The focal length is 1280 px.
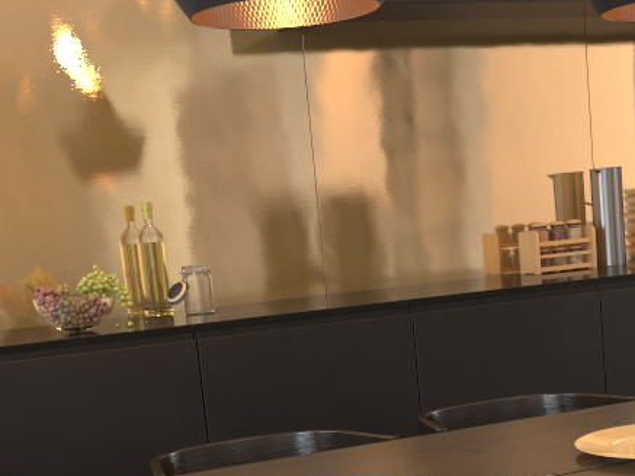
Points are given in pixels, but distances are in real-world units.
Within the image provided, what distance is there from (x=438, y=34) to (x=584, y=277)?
106 centimetres

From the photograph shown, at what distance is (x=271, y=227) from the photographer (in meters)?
4.22

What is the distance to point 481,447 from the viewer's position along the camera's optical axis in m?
2.34

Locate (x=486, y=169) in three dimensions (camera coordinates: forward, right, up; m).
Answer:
(4.51, 0.58, 0.24)

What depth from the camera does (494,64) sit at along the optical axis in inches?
179

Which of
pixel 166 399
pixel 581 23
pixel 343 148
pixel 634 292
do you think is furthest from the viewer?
pixel 581 23

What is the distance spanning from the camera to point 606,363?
12.6 ft

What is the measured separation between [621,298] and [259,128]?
1.27 metres

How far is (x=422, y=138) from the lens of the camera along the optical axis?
443 centimetres

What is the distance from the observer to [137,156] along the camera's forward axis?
4.07 metres

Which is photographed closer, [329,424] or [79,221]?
[329,424]

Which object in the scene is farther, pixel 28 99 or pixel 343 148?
pixel 343 148

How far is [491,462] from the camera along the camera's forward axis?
219cm

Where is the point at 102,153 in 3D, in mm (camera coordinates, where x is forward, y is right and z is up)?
(4031, -648, 249)

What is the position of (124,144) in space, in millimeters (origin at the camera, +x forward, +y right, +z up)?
(4058, -586, 277)

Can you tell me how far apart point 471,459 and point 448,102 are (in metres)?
2.39

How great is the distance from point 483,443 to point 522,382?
139 cm

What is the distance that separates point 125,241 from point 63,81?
50cm

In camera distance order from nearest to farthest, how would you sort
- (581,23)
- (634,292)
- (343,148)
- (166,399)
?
(166,399) → (634,292) → (343,148) → (581,23)

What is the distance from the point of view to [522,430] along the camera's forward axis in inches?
98.0

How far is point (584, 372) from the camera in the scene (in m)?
3.82

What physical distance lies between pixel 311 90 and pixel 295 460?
82.2 inches

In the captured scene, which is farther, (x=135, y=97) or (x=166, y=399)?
(x=135, y=97)
